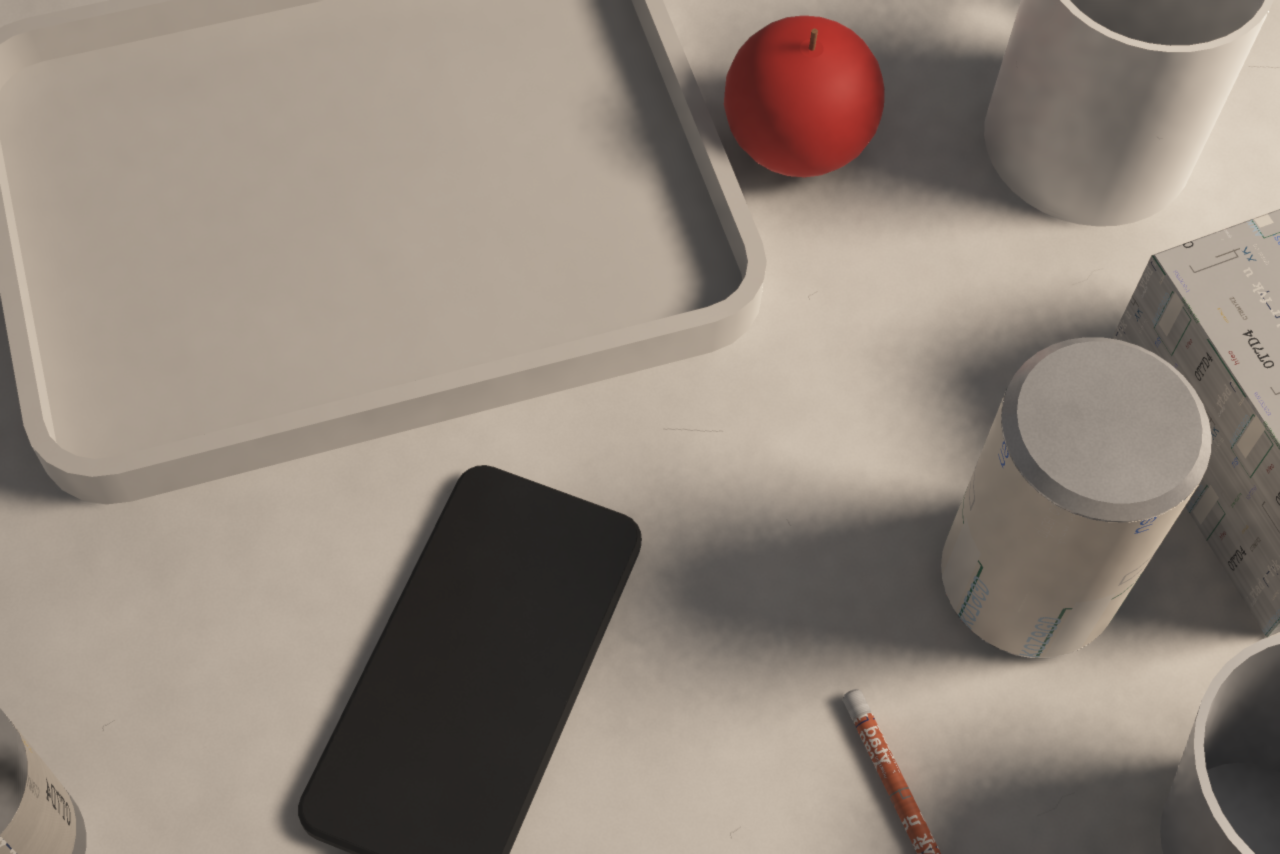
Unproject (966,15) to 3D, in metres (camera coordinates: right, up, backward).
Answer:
(0.144, 0.181, -0.816)

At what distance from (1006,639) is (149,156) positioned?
1.300ft

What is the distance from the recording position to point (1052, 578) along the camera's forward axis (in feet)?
2.00

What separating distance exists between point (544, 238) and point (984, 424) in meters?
0.19

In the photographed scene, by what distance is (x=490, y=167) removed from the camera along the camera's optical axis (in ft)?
2.52

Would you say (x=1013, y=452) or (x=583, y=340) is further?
(x=583, y=340)

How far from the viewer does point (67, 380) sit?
713 millimetres

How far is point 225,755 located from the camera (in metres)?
0.65

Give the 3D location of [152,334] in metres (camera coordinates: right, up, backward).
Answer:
(-0.191, 0.036, -0.724)

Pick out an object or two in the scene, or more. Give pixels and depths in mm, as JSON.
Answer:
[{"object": "phone", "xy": [473, 672], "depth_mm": 655}]

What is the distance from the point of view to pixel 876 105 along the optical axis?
73.8 cm

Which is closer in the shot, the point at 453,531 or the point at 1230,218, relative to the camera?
the point at 453,531

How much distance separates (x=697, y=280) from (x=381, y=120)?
0.15 meters

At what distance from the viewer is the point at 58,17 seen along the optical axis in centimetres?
77.4

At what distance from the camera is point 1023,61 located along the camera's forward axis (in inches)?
28.40

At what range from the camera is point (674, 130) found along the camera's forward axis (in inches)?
30.64

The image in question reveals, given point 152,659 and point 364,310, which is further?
point 364,310

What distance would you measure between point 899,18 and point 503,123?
0.600ft
